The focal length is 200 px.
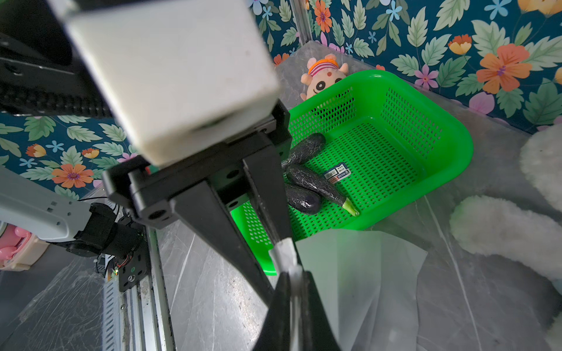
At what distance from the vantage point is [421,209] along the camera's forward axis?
33.9 centimetres

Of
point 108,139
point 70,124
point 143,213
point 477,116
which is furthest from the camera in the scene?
point 108,139

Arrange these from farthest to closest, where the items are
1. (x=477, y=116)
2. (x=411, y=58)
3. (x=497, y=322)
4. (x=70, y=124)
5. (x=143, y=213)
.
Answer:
(x=70, y=124) > (x=411, y=58) > (x=477, y=116) > (x=497, y=322) > (x=143, y=213)

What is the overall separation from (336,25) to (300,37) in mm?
183

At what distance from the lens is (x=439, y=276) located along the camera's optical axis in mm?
289

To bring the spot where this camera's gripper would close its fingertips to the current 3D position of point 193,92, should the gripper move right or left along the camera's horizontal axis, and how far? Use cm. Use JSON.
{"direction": "left", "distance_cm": 2.4}

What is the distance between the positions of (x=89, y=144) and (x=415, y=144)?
0.888 m

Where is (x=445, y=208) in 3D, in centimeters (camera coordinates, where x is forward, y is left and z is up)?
(33.0, -25.9, -6.0)

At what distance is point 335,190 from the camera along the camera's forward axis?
37.3 centimetres

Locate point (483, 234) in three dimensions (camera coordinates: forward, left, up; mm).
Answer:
(236, -232, -72)

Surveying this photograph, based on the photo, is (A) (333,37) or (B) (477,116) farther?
(A) (333,37)

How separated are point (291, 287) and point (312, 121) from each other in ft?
1.268

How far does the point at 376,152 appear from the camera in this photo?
41.7 centimetres

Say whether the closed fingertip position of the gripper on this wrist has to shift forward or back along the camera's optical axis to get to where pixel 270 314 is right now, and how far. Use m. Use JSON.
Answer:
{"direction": "back", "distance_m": 0.024}

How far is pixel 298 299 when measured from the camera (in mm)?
76

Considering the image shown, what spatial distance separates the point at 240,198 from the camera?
12.5cm

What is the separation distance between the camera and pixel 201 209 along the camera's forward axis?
0.323 ft

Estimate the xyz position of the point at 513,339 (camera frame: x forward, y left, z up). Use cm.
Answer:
(23.9, -27.1, -19.2)

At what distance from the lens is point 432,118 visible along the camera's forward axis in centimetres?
31.6

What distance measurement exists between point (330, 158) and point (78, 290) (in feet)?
2.223

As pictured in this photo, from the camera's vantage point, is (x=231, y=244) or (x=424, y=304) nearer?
(x=231, y=244)

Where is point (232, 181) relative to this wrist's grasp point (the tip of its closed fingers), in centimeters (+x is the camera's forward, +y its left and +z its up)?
(2.0, 3.4, 4.5)

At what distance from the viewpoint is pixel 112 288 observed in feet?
1.481

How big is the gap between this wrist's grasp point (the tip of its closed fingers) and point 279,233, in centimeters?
2.3

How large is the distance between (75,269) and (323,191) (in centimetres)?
67.2

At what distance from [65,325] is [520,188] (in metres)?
0.925

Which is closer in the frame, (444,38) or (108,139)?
(444,38)
